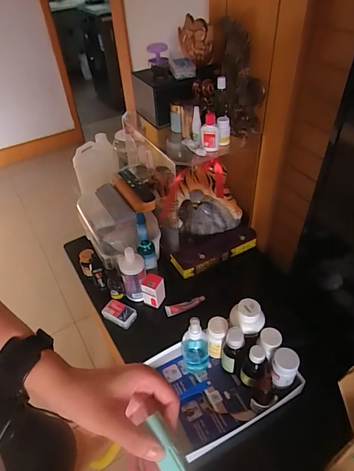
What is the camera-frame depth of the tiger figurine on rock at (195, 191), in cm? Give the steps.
Opposite edges: (160, 220), (233, 197)
Actual span across the view ≈ 21.3 cm
Span in the image = √((233 − 160)² + (220 − 197)²) = 77 px
Focal length ≈ 340 px
Depth = focal length × actual span ÷ span in the image = 340 × 21.3 ÷ 77 = 94.1 cm
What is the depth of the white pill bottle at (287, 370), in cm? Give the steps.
Opposite edges: (285, 347), (285, 388)
Actual span across the view ≈ 8.1 cm
Span in the image = 388 − 347 = 41 px
Depth = focal length × actual span ÷ span in the image = 340 × 8.1 ÷ 41 = 67.2 cm
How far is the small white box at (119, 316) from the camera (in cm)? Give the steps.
Opposite edges: (105, 306), (134, 322)
Actual span across the view ≈ 8.4 cm
Span in the image = √((134 − 105)² + (322 − 306)²) = 33 px
Depth = focal length × actual span ÷ span in the image = 340 × 8.4 ÷ 33 = 86.5 cm
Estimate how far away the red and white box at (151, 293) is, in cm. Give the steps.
Opposite edges: (151, 273), (156, 308)
Actual span across the view ≈ 9.2 cm
Span in the image = √((156 − 151)² + (308 − 273)²) = 35 px
Depth = focal length × actual span ÷ span in the image = 340 × 9.2 ÷ 35 = 89.4 cm
